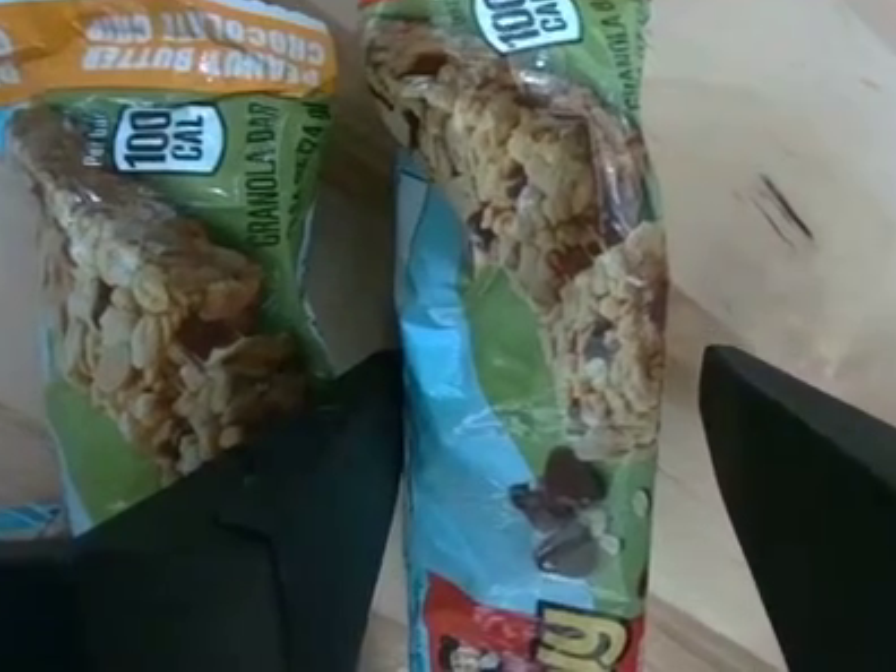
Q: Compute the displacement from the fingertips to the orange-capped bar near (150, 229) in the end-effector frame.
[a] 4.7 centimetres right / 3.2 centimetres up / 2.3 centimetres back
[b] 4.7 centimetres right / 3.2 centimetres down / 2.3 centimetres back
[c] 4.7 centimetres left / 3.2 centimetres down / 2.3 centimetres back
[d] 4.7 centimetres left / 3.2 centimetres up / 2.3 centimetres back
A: [d] 4.7 centimetres left / 3.2 centimetres up / 2.3 centimetres back
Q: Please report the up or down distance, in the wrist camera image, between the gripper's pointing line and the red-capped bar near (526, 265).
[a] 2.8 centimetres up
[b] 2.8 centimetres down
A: [a] 2.8 centimetres up
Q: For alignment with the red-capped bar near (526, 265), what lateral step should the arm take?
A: 0.8 centimetres left.
